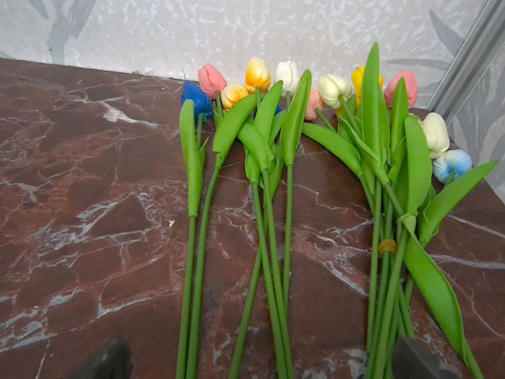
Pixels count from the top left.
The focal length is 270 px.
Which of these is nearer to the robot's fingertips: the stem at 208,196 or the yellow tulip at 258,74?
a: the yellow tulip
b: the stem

b: the stem

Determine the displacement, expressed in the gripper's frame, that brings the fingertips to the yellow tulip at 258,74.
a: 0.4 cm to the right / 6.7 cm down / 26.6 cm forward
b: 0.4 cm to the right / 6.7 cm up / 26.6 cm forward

b: 0.4 cm to the right / 6.7 cm up / 26.6 cm forward

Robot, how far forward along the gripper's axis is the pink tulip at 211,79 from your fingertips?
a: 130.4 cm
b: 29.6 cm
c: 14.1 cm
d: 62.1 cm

b: 29.6 cm

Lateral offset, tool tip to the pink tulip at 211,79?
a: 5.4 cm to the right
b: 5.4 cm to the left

b: 5.4 cm to the left

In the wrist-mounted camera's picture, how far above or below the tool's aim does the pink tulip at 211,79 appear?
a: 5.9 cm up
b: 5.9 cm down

a: 5.9 cm up

